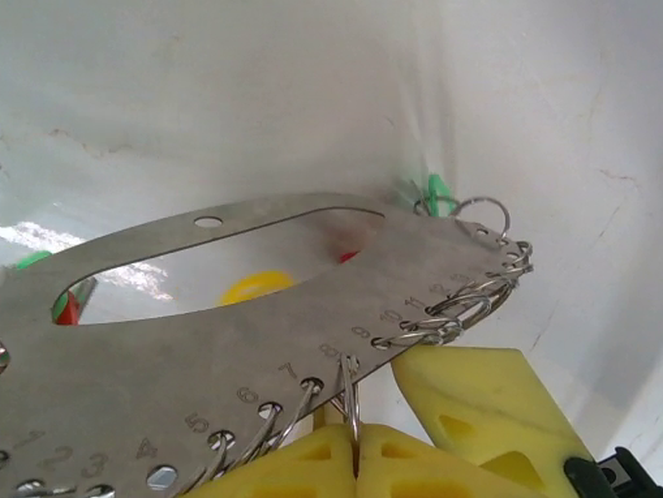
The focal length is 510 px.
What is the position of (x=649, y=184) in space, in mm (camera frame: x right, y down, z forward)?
(190, -39, 299)

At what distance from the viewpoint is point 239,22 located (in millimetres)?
161

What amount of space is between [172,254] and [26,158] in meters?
0.054

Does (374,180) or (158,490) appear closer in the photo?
(158,490)

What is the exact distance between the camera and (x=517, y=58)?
21.5 cm

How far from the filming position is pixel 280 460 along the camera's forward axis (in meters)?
0.075

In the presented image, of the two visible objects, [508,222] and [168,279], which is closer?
[168,279]

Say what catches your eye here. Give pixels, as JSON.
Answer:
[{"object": "keyring", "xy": [202, 350]}]

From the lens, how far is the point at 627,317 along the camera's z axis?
1.163ft

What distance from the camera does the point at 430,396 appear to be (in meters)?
0.101

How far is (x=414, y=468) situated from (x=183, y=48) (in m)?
0.138

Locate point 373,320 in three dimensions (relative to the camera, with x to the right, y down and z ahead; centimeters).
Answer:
(1.0, 1.6, 11.8)

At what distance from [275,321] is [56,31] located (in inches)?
3.97

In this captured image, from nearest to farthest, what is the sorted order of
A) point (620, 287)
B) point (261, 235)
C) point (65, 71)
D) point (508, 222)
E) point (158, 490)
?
point (158, 490) → point (65, 71) → point (261, 235) → point (508, 222) → point (620, 287)

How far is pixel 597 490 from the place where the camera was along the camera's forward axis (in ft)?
0.316

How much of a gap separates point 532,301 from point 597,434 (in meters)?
0.201

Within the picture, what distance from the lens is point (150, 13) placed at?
14.9 cm

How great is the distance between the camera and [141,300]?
0.605ft
